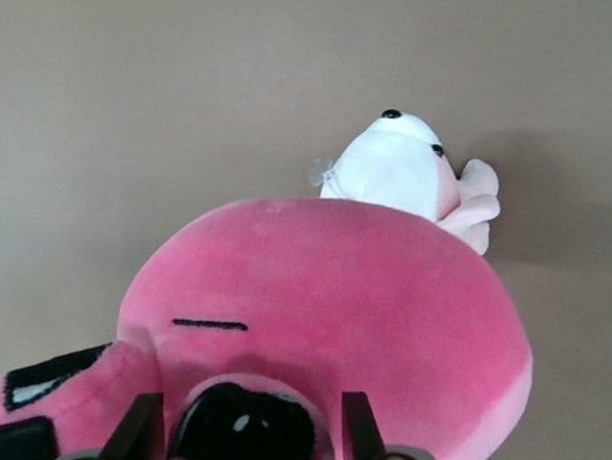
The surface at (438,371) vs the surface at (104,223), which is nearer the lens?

the surface at (438,371)

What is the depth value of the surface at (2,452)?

approx. 15.5 centimeters

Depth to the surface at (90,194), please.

approx. 81.6 centimeters

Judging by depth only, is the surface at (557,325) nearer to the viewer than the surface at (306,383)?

no

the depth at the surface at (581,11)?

approx. 42.5 centimeters

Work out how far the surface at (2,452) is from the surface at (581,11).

approx. 48.2 centimeters

